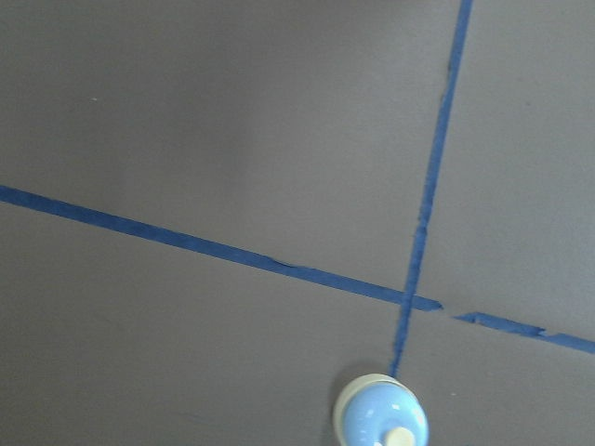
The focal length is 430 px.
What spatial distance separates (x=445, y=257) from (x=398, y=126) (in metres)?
0.11

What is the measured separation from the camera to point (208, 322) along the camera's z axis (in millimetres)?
309

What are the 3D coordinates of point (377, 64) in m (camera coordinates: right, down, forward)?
(0.064, -0.128, 0.344)

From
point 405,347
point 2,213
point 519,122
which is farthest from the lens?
point 519,122

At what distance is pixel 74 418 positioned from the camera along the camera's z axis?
11.38 inches

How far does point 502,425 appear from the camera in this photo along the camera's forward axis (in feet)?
1.15

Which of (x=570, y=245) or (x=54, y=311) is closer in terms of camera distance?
(x=54, y=311)

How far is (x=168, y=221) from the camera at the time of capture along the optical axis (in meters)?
0.31

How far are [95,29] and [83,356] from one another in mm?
226

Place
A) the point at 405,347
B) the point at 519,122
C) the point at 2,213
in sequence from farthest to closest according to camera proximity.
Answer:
the point at 519,122, the point at 405,347, the point at 2,213

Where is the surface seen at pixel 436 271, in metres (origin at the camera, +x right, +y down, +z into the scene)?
(0.111, 0.037, 0.345)

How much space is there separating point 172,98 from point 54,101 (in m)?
0.08

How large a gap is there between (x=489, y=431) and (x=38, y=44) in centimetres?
44.4

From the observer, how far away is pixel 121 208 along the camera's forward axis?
300 mm

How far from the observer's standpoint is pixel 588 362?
1.213ft

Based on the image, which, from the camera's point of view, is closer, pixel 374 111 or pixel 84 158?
pixel 84 158

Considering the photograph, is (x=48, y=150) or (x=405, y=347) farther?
(x=405, y=347)

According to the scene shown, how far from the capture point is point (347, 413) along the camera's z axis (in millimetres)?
306

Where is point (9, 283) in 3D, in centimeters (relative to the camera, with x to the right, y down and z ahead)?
(-19.0, 3.9, 28.5)

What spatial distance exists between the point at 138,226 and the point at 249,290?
91 millimetres

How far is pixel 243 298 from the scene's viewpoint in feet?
1.03

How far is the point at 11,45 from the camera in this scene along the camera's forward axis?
0.953 ft

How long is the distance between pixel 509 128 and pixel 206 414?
0.33m
